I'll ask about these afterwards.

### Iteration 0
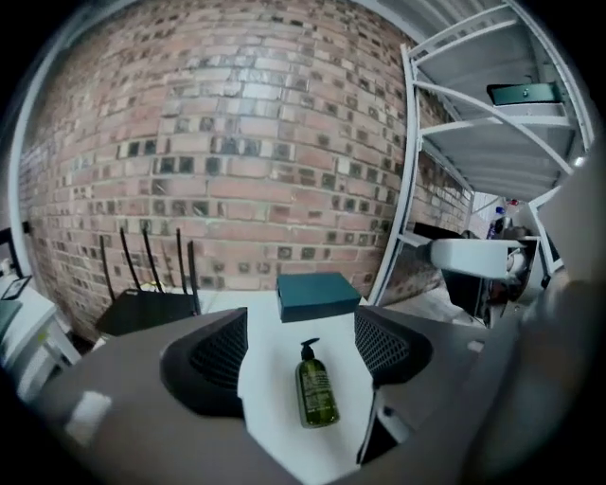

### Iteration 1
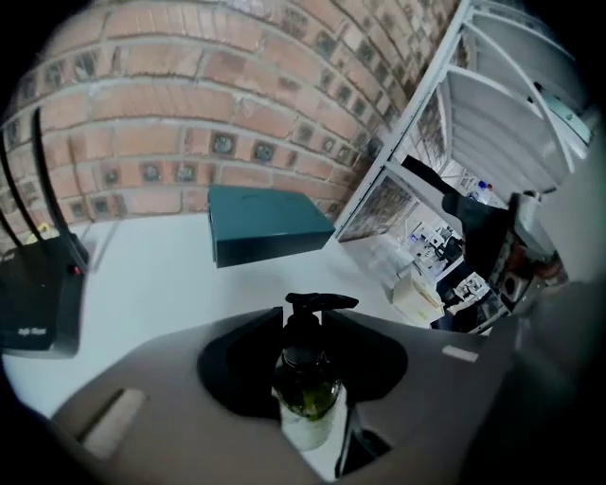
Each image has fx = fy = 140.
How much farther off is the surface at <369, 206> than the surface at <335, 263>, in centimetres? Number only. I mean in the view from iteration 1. 32.9
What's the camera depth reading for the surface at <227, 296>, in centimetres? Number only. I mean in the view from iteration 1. 18.6
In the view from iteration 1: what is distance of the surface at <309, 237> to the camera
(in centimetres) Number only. 27.8
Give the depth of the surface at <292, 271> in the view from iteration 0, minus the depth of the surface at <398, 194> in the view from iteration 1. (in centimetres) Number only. -27.8
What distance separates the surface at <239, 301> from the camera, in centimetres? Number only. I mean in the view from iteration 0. 39.5
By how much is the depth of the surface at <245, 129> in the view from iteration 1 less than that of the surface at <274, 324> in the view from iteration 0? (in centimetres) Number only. 13.7
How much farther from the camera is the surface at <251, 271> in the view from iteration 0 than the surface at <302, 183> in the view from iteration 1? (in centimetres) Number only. 7.3
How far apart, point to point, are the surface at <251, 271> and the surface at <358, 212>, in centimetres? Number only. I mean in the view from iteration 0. 41.1
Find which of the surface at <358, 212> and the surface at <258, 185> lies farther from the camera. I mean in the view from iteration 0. surface at <358, 212>
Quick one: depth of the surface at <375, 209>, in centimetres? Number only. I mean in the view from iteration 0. 49.7
